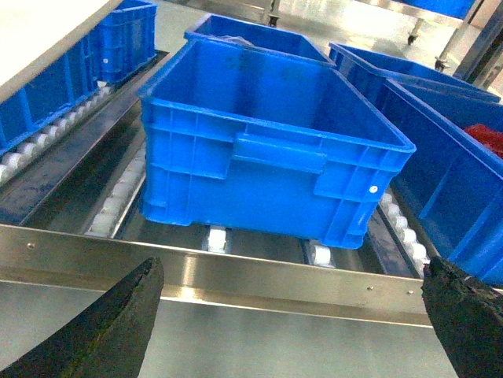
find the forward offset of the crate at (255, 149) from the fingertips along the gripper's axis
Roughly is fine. 24 centimetres
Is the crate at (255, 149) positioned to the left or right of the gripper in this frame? left
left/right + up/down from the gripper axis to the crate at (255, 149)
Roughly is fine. left: 1 centimetre, down: 6 centimetres
